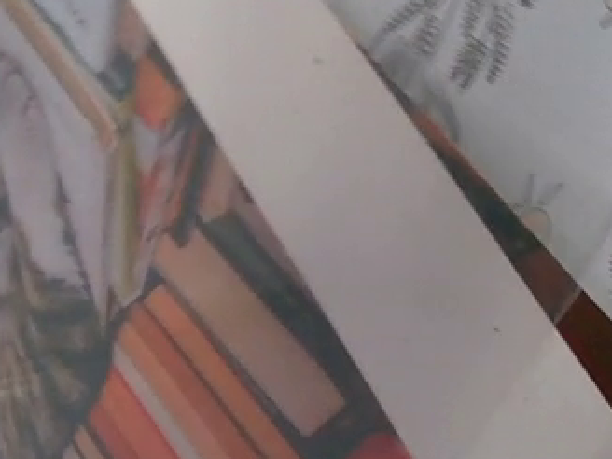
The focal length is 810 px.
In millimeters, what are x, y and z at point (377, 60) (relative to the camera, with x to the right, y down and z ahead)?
(19, -42, 205)

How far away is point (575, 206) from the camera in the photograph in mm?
172

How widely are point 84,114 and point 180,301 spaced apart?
0.073m

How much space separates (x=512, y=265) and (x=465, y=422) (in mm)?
38

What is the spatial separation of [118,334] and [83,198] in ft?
0.152

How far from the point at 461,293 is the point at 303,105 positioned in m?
0.065

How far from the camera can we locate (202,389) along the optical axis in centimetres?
23.9

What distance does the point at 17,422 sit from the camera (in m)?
0.298

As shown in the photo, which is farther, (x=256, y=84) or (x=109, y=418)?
(x=109, y=418)

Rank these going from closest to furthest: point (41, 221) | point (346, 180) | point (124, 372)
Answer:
point (346, 180) < point (124, 372) < point (41, 221)

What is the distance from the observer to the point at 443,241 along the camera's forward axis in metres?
0.189

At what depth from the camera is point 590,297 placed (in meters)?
0.168

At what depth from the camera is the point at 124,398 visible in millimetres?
262

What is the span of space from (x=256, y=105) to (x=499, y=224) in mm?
77

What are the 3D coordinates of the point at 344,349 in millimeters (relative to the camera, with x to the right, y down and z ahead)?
(10, 31, 206)

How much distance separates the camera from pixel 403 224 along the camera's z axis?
0.640 ft

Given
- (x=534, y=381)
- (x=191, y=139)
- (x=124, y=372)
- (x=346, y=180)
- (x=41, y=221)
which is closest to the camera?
(x=534, y=381)

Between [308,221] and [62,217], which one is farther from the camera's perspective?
[62,217]

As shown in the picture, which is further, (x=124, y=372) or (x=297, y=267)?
(x=124, y=372)

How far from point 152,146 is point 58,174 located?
47mm

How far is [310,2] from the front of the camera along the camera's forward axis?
210 mm

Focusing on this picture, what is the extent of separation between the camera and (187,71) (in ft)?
0.785

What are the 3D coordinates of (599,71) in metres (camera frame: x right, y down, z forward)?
(0.063, -0.034, 0.168)
